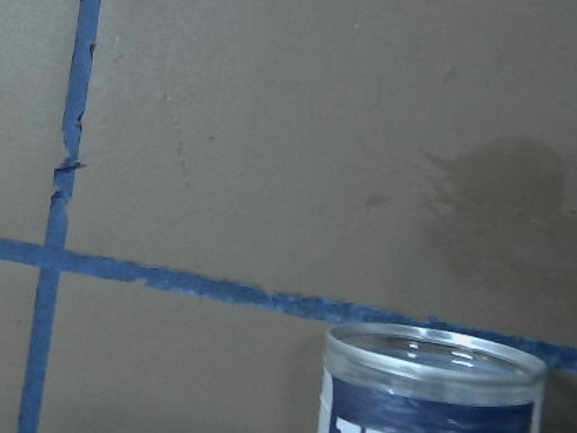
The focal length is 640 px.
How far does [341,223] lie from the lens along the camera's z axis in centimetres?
27.2

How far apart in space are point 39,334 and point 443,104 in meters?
0.207

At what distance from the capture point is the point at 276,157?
0.278m

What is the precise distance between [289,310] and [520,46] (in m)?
0.145

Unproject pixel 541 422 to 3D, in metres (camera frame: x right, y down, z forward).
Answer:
(0.101, 0.082, 0.256)

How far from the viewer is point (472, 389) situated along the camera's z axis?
0.633ft

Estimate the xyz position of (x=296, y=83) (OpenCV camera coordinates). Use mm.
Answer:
(4, -57, 278)

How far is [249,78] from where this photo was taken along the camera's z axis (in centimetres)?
28.1

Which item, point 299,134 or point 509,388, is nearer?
point 509,388

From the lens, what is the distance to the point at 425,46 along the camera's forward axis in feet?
0.880

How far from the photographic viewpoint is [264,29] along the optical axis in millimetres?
281

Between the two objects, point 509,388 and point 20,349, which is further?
point 20,349

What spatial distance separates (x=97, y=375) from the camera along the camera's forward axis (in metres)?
0.291

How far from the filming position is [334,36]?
27.5cm

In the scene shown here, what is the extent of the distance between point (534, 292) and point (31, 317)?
22.2cm

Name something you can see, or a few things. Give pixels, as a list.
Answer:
- holder [432, 365]

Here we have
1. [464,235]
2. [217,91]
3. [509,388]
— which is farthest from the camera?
[217,91]

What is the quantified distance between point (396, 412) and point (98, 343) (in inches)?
5.98
